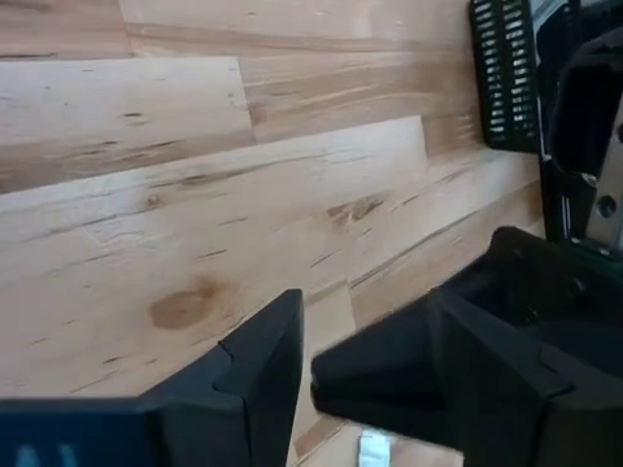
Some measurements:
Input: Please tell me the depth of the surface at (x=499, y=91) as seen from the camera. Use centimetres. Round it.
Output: The surface at (x=499, y=91) sits about 34 centimetres away.
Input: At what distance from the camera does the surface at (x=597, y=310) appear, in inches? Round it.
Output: Close to 4 inches.
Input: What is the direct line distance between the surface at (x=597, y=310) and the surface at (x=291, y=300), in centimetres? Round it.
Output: Estimated: 8 centimetres.
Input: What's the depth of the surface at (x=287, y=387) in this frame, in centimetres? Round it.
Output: The depth is 8 centimetres.
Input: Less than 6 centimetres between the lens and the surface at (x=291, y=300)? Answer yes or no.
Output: no
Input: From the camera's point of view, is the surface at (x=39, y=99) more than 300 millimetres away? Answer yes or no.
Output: no
